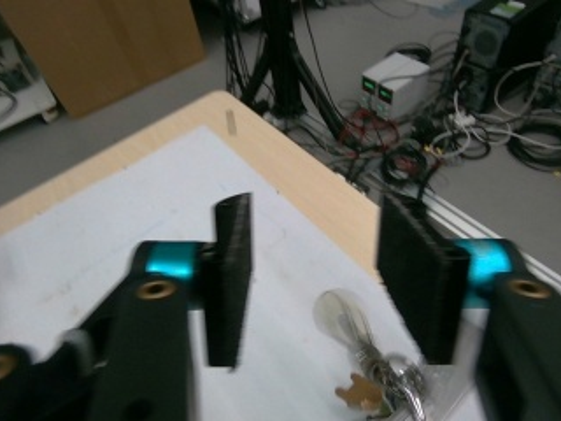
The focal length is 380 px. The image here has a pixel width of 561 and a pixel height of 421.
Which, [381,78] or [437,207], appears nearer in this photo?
[437,207]

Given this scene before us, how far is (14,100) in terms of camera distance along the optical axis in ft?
6.010

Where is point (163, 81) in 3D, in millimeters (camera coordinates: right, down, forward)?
(-603, -666, 1955)

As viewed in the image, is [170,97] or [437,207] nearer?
[437,207]

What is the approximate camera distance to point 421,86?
144.8 cm

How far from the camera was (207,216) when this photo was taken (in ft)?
1.527

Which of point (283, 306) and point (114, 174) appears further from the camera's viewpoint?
point (114, 174)

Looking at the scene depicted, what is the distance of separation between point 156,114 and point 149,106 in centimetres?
8.8

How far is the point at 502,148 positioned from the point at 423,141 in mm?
268

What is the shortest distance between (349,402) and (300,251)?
6.27 inches

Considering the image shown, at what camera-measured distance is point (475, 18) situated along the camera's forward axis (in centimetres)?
125.1

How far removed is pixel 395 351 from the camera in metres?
0.339

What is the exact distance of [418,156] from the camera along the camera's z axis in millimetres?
1301

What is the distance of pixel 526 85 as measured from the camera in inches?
57.05

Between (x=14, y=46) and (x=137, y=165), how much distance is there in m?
2.018

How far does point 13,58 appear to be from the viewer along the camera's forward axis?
190.9 cm

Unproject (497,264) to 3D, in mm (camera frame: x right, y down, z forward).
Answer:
(44, 11, 77)
